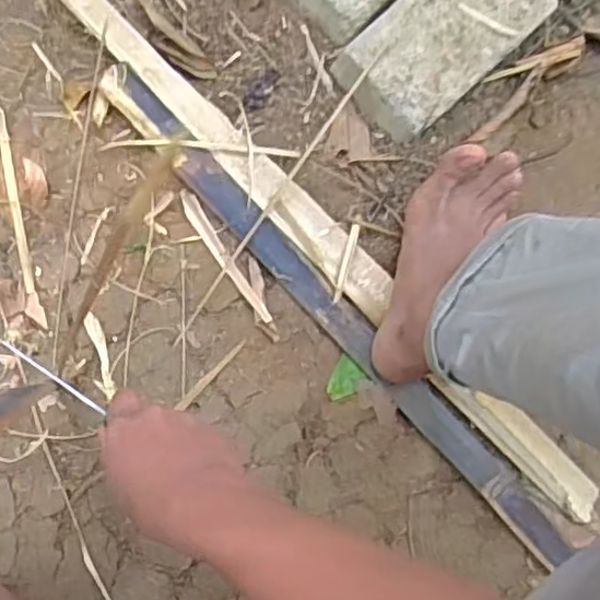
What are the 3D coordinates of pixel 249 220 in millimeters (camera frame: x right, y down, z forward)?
(-51, -76, 703)

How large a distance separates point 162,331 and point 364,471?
0.238m

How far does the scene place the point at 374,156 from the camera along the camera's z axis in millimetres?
739

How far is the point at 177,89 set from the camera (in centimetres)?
71.0

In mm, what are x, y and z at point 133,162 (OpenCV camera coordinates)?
(-165, -135, 707)

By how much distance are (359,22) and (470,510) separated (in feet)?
1.565

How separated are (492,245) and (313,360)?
200mm

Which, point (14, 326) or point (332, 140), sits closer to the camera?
point (14, 326)

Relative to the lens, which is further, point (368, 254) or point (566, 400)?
point (368, 254)

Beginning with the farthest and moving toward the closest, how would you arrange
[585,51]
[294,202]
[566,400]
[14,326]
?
[585,51], [294,202], [14,326], [566,400]

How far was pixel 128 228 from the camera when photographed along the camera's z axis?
0.693 metres

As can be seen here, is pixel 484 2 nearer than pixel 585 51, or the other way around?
pixel 484 2

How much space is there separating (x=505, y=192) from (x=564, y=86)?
179mm

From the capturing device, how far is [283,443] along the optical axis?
68.9cm

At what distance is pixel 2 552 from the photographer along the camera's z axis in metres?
0.613

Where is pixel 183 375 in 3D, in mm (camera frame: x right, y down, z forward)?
(-112, 72, 673)

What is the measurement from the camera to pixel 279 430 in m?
0.690

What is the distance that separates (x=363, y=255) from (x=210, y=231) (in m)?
0.151

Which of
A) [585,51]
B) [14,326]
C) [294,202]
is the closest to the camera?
[14,326]

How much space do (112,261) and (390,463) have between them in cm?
33.4

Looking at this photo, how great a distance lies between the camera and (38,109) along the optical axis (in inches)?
27.74

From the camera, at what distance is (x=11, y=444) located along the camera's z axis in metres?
0.631

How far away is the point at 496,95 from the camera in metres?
0.796
